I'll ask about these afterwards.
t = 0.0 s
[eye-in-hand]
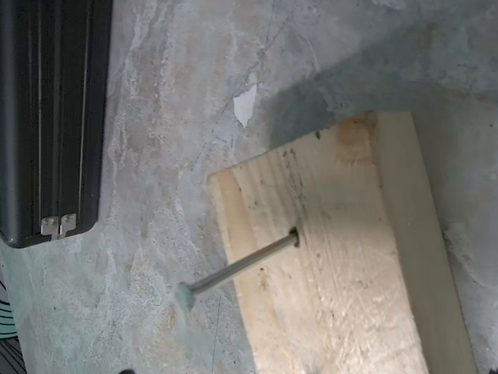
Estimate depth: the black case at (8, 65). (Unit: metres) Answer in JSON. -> {"value_m": 0.240}
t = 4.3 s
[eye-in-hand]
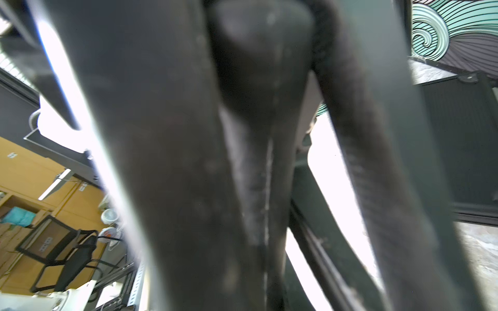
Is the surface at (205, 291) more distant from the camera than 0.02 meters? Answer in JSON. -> {"value": true}
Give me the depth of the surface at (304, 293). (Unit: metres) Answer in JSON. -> {"value_m": 0.063}
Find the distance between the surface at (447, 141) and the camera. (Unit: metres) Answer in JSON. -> {"value_m": 0.336}
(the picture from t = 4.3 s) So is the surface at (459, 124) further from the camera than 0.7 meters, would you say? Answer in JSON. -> {"value": false}
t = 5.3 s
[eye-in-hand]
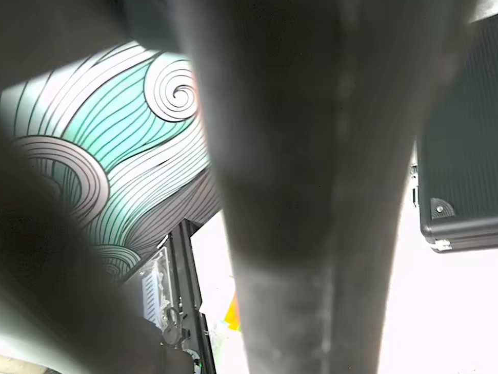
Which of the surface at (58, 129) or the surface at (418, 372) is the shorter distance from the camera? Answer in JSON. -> {"value": "surface at (418, 372)"}
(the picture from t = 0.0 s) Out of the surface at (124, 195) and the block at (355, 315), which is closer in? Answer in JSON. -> {"value": "block at (355, 315)"}
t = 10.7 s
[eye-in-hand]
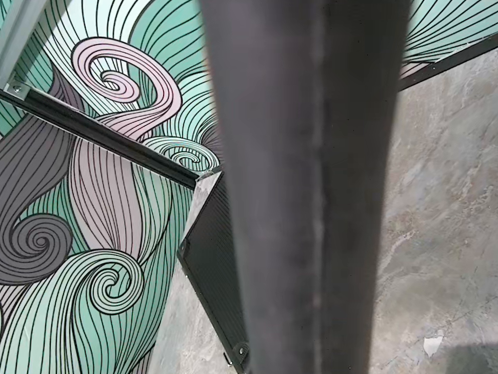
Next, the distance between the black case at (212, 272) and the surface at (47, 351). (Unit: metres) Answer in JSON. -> {"value_m": 0.364}
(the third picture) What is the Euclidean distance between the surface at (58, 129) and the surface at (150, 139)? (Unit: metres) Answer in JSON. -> {"value_m": 0.134}
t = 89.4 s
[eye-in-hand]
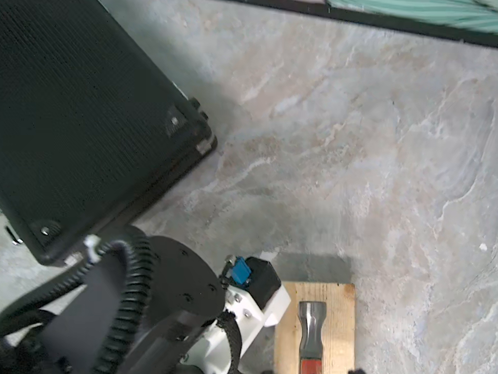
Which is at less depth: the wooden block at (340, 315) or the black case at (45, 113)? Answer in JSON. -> {"value": "wooden block"}
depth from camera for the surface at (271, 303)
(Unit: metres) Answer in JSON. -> {"value_m": 0.283}
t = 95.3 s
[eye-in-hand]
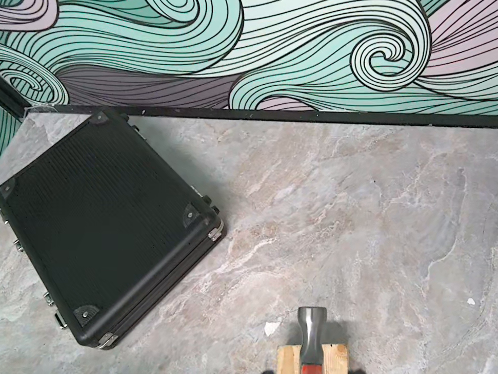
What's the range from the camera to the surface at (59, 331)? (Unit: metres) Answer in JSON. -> {"value_m": 0.513}
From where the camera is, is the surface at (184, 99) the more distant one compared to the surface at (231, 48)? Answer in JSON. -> {"value": true}
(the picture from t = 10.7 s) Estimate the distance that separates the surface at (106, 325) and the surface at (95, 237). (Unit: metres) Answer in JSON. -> {"value_m": 0.165}
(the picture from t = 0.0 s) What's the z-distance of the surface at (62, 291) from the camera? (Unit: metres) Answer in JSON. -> {"value_m": 0.416}
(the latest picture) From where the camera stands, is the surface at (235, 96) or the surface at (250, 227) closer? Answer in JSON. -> {"value": "surface at (250, 227)"}
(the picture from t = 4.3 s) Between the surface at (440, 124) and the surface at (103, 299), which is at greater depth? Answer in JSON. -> {"value": "surface at (103, 299)"}
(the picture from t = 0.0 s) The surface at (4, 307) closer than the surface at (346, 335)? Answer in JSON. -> {"value": false}
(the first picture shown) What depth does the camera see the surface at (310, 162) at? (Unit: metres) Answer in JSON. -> {"value_m": 0.112}
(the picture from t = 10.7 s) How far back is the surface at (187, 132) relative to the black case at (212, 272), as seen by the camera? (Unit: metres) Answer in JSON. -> {"value_m": 0.216}
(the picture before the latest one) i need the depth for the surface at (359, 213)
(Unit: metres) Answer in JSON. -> {"value_m": 0.390}
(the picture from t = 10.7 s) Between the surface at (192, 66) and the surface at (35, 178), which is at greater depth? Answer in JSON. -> {"value": "surface at (35, 178)"}
